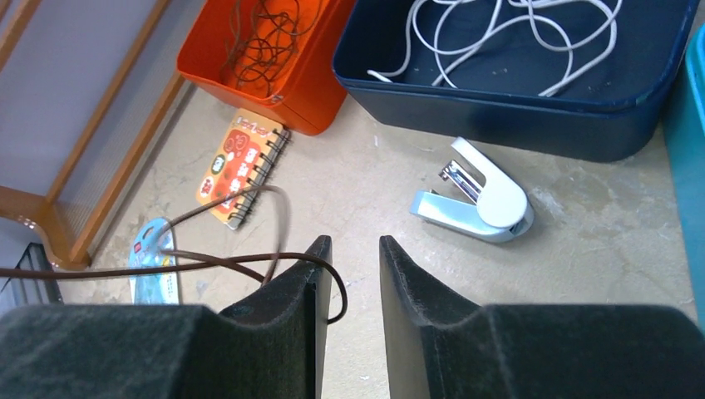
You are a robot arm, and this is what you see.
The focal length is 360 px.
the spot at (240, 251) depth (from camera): 324 millimeters
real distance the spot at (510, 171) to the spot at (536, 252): 51 millimeters
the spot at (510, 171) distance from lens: 220 millimeters
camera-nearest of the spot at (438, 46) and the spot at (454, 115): the spot at (454, 115)
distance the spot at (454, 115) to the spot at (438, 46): 89 millimeters
